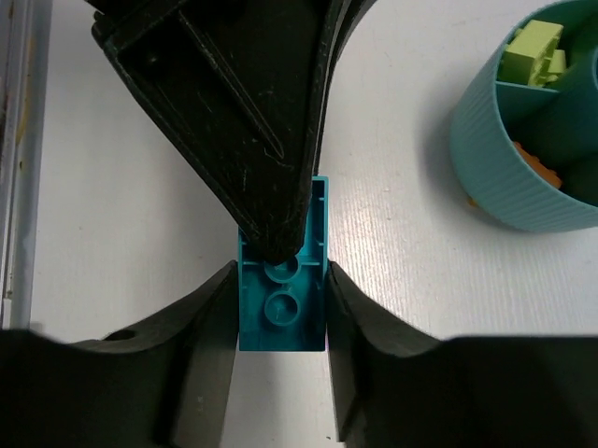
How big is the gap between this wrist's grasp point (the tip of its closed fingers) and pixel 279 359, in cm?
15.7

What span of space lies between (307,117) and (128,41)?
53 mm

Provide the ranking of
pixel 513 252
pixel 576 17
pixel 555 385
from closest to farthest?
pixel 555 385, pixel 576 17, pixel 513 252

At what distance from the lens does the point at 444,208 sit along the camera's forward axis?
1.013 feet

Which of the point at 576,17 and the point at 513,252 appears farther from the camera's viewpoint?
the point at 513,252

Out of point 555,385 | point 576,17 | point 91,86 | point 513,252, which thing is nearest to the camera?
point 555,385

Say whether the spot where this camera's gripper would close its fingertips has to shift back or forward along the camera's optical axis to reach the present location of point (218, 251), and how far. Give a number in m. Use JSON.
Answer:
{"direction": "forward", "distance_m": 0.149}

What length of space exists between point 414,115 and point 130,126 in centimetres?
25.1

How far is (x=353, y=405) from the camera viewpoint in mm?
70

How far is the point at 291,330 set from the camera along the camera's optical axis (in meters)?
0.14

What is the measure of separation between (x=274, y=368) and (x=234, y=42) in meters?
0.24

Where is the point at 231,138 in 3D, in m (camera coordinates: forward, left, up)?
(0.112, 0.021, 0.028)

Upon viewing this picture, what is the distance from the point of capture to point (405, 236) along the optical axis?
0.30 m

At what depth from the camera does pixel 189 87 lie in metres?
0.11

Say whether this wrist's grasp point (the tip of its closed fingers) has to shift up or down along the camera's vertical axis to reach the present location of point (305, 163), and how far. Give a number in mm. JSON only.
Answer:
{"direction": "up", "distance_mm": 37}

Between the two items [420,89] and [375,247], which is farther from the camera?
[420,89]

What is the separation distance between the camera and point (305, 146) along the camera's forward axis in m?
0.11

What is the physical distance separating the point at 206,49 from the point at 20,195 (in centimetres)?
30.2

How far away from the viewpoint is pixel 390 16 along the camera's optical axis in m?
0.35

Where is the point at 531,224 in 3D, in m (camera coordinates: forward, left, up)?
(0.260, -0.166, 0.004)

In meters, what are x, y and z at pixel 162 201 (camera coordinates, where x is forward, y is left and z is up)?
(0.306, 0.115, 0.024)

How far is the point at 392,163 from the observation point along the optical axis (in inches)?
12.43

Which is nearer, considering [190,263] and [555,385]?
[555,385]

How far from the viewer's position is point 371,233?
0.995 ft

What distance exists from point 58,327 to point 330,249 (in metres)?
0.22

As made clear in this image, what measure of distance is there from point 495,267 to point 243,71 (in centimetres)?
27.3

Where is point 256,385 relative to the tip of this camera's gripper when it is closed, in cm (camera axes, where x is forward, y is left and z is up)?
(12.9, 2.6, -10.2)
